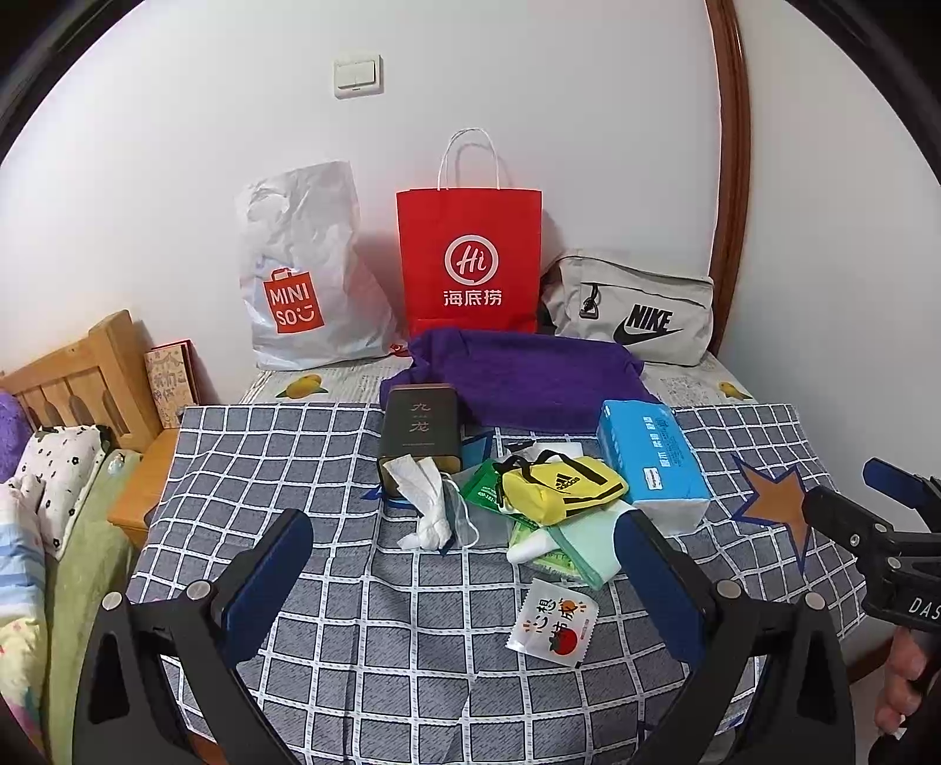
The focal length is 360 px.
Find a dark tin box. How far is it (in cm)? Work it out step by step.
Position in the image: (420, 427)
Edges: (380, 439), (461, 439)
Size in the image = 461 - 380 = 81 px
True size ~ 7.8 cm
Depth = focal length * true size / size in the image = 360 * 7.8 / 81 = 34.7 cm
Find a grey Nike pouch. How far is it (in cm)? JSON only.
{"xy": [631, 315], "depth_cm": 56.2}
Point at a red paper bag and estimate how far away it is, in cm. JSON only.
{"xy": [471, 259], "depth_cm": 54.3}
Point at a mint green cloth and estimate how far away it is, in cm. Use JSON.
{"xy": [588, 544], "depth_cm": 25.3}
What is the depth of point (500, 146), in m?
0.54
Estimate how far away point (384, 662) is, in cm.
21.7
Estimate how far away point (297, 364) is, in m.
0.56
